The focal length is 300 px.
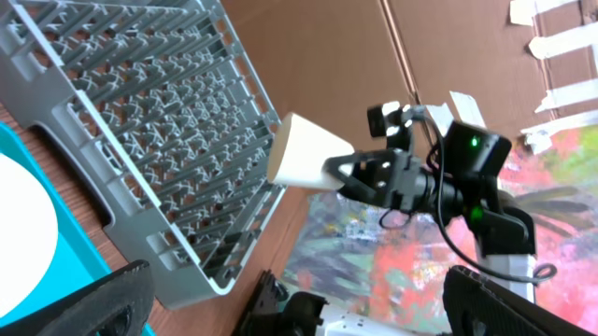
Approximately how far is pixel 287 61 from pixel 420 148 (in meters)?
0.473

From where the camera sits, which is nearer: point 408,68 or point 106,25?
point 106,25

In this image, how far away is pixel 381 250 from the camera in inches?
42.58

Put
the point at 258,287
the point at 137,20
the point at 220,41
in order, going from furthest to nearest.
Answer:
the point at 220,41
the point at 258,287
the point at 137,20

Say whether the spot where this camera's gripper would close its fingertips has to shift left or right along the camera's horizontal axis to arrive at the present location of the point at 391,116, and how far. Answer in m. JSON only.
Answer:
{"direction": "right", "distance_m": 0.115}

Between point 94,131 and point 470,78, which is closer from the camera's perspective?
point 94,131

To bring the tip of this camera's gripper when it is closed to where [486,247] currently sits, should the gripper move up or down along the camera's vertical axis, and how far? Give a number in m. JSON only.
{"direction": "down", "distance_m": 0.065}

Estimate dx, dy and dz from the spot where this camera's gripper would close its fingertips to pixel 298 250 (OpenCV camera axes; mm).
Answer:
(-4, 277, 1065)

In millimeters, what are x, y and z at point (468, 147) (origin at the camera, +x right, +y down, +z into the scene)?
(202, -27, 362)

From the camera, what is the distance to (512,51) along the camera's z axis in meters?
0.754

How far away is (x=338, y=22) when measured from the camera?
820mm

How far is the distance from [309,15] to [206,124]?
0.434 metres

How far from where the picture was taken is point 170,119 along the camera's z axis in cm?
57.0

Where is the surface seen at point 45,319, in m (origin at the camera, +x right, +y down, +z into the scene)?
(-0.049, 0.029, 0.058)

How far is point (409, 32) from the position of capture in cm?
78.9

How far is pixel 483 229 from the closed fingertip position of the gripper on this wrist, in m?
0.354

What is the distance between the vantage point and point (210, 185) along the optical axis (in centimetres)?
61.7

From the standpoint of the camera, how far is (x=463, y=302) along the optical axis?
8.5 centimetres

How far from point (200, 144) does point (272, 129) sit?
0.242m

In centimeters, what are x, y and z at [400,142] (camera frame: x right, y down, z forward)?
(12.6, -3.4, 38.0)

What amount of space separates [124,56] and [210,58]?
0.259m

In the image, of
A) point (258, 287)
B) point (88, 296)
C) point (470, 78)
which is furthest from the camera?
point (470, 78)

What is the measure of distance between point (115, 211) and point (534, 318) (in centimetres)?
44.1

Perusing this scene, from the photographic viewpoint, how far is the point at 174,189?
1.675 feet

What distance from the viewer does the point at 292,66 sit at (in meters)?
0.895

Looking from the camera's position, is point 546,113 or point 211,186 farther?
point 546,113

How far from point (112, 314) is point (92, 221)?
1.318 feet
